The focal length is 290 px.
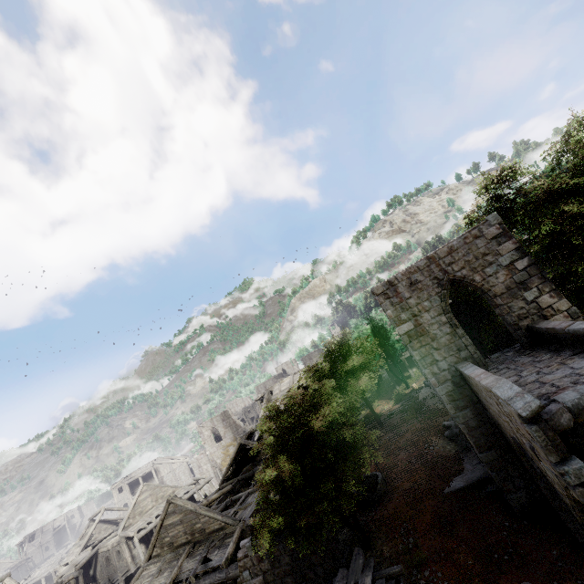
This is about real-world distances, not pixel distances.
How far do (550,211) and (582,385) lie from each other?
7379mm

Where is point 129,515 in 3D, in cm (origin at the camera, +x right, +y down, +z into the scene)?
(-1830, 2507, 3281)

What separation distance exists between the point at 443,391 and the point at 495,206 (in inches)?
343

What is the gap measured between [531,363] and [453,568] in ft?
26.3

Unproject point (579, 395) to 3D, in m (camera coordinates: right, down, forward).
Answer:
(6.62, 2.38, 6.71)

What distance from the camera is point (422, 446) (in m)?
18.3

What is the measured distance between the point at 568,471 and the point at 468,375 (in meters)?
3.94

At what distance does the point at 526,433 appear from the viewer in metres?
7.00

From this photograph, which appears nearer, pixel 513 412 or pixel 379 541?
pixel 513 412

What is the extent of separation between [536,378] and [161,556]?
82.1ft

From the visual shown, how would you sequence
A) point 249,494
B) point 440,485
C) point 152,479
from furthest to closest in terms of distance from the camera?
point 152,479 → point 249,494 → point 440,485

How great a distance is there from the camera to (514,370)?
10.3 meters

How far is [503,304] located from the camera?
1194cm

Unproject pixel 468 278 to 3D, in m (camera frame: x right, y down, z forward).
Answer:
(7.51, -0.56, 12.42)

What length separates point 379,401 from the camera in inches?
1382

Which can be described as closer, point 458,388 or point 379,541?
point 458,388

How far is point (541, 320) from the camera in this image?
11.2m

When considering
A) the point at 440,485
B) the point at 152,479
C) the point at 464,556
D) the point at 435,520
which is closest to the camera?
the point at 464,556

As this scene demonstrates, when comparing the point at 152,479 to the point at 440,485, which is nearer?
the point at 440,485

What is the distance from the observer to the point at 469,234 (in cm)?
1265

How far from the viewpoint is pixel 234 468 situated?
28781 mm

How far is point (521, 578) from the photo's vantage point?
9.39 m

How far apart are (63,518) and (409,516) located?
93754 mm
